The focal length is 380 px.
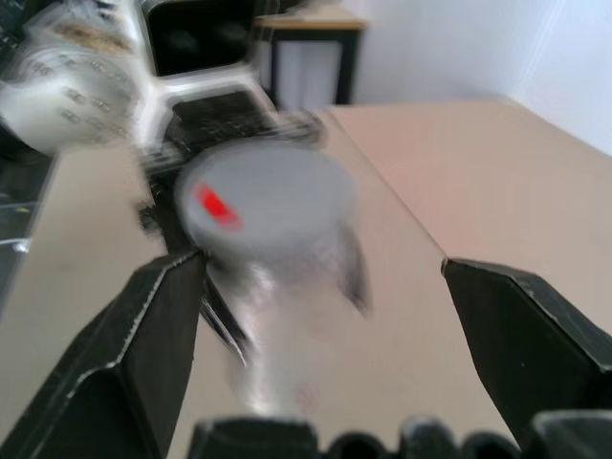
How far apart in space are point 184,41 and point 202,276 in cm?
8.8

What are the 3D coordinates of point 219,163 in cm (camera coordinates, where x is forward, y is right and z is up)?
(11.5, -2.5, 2.0)

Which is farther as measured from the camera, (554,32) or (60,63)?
(554,32)

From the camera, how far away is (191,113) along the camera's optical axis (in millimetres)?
148

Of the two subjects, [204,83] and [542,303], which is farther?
[204,83]

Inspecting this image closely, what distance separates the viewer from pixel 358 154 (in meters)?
0.55

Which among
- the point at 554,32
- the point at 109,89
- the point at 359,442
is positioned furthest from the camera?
the point at 554,32

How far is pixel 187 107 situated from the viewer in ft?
0.49

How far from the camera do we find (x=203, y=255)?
106 mm

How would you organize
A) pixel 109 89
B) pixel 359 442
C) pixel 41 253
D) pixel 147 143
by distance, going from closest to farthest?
1. pixel 359 442
2. pixel 147 143
3. pixel 109 89
4. pixel 41 253

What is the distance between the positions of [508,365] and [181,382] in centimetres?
6.7

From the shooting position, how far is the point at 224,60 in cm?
14.8

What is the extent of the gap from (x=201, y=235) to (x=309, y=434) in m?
0.06

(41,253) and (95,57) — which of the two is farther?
(41,253)

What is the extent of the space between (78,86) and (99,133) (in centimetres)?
3.1

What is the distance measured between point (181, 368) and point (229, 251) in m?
0.03

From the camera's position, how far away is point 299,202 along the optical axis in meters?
0.10

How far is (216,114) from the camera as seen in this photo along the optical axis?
0.491 feet

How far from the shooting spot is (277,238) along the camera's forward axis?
9.3 centimetres

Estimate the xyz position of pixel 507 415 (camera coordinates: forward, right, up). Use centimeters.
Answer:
(7.5, 4.1, -3.8)

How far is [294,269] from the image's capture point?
10.2 centimetres

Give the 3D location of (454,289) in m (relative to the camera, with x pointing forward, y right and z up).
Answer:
(0.096, 0.039, -0.016)
